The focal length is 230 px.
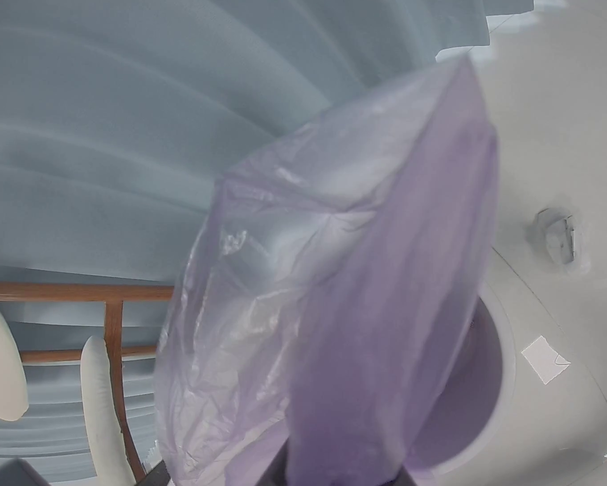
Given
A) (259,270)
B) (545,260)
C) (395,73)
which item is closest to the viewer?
(259,270)

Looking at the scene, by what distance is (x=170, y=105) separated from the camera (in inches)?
10.23

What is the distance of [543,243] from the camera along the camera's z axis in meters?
0.246

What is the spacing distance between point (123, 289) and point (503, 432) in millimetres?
654

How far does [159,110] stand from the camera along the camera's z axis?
0.822 ft

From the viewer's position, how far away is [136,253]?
34.5 centimetres

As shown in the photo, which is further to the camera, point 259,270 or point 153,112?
point 153,112

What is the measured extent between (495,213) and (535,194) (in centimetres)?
7.8

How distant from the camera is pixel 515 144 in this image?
294 millimetres

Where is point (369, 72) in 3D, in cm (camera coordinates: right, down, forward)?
(11.2, -32.5, 38.0)

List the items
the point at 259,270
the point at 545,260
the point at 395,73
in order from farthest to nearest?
the point at 395,73, the point at 545,260, the point at 259,270

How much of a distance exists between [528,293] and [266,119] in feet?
1.632

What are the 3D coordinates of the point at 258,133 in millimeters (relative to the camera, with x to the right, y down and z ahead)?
(-75, -175, 364)

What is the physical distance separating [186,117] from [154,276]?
25.5cm

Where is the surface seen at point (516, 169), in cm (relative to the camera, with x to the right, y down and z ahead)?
(35.1, -14.1, 29.0)

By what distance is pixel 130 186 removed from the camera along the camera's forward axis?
1.040 feet

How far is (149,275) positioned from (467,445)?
470 millimetres

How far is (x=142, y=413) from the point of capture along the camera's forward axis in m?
0.776

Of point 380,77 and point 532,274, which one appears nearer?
point 532,274

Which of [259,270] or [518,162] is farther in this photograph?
[518,162]

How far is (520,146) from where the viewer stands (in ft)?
0.945

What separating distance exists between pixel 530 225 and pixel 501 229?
0.163 ft

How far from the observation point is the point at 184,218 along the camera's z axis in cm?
41.1
